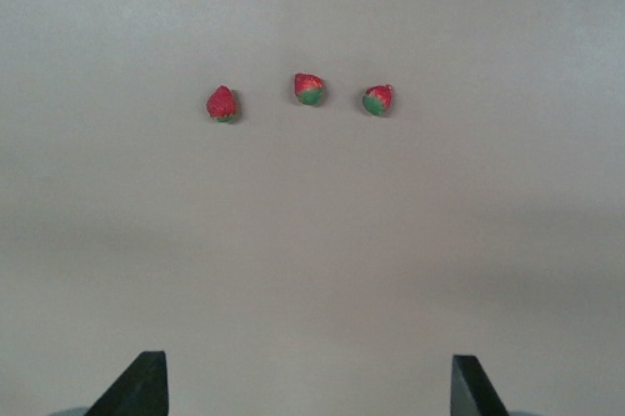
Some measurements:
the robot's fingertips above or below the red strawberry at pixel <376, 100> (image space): below
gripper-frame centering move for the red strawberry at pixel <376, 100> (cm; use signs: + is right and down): 4.8, -11.3
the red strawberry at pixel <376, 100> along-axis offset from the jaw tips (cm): 37.2
